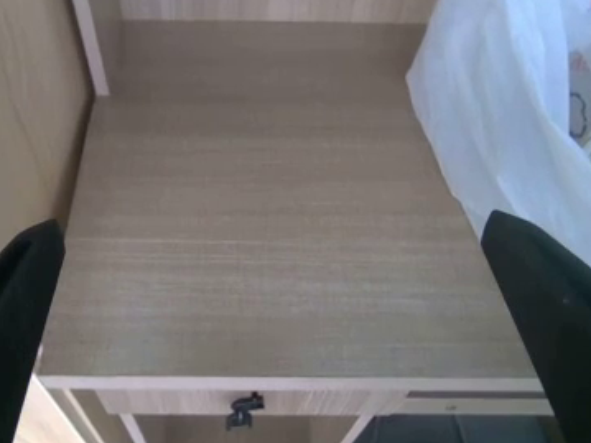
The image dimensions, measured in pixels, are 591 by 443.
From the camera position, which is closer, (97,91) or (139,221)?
(139,221)

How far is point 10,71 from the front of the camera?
398 mm

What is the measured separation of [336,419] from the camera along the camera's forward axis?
2.475 feet

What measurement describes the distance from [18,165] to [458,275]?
38.6cm

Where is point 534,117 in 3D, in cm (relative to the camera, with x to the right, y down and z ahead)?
(16.7, -7.3, 42.5)

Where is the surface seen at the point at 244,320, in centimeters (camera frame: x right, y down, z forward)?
(-4.4, 8.2, 44.9)

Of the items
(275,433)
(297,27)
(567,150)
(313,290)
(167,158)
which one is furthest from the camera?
(275,433)

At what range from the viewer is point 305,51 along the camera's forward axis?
2.232ft

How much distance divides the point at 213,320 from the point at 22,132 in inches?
8.59

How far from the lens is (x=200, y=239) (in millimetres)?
492

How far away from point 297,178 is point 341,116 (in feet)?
0.355

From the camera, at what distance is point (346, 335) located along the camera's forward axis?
45.6 cm

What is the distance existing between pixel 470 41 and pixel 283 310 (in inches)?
10.93

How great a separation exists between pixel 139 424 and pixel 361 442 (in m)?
0.594

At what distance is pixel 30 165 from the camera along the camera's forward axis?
1.446ft

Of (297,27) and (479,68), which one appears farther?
(297,27)

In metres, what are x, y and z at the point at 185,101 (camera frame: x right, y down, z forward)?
(-0.124, -0.131, 0.601)

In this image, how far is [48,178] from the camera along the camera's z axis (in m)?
0.480

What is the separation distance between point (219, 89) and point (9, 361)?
0.557 metres

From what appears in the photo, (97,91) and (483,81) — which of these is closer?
(483,81)

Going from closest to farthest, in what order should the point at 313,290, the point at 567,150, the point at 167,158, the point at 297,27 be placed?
the point at 567,150
the point at 313,290
the point at 167,158
the point at 297,27

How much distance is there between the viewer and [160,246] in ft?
1.582

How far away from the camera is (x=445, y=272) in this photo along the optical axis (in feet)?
1.668
